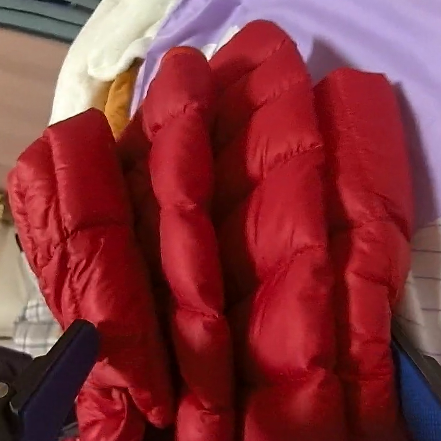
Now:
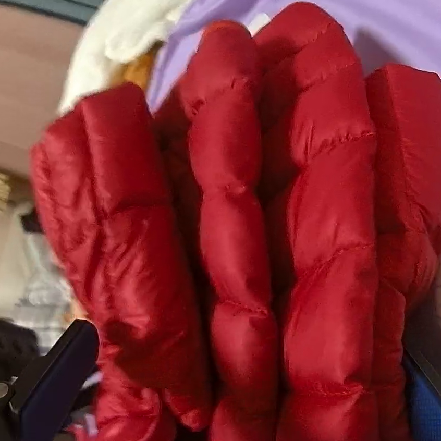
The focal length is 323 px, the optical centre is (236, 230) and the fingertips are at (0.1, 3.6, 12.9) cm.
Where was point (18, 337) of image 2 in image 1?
[12, 359]
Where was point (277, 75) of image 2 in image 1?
[234, 94]
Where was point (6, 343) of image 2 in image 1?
[1, 364]
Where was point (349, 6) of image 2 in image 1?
[311, 14]
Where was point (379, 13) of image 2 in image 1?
[338, 18]
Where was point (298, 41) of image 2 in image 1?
[254, 59]
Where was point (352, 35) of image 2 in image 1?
[308, 46]
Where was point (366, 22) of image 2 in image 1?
[322, 31]
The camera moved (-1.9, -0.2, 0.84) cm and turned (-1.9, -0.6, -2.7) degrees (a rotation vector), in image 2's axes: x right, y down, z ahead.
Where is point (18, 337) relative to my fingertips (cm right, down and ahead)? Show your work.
In image 1: (12, 359)
Lens distortion: too large to triangulate
Depth: about 23.6 cm
Right of the camera: about -20.1 cm
Down from the camera: about 9.8 cm
From the fingertips = (right, down, depth) - fingertips = (-20.1, 9.8, 23.6) - (0.1, 3.6, 12.9) = (-20.2, 6.2, 10.7) cm
Would closing now pinch that exact spot? no
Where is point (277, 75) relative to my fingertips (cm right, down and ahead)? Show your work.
In image 1: (234, 94)
Lens distortion: too large to triangulate
Depth: about 11.0 cm
Right of the camera: about 1.5 cm
Down from the camera: about -5.8 cm
From the fingertips = (right, down, depth) - fingertips = (1.5, -5.8, 11.0) - (0.1, 3.6, 12.9) = (1.4, -9.4, -1.9) cm
Would closing now pinch that exact spot? no
